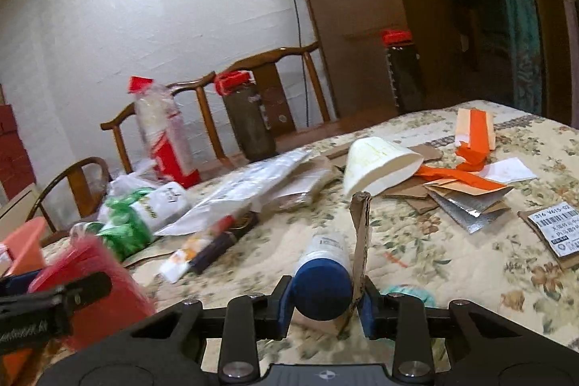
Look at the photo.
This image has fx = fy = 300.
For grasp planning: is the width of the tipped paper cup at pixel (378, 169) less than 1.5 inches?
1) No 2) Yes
1)
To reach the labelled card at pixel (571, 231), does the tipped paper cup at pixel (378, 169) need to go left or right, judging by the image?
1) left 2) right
2)
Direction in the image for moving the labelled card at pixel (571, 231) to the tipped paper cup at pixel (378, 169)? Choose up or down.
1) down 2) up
2)
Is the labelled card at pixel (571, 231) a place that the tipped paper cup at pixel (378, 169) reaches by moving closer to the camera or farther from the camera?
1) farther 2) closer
2)
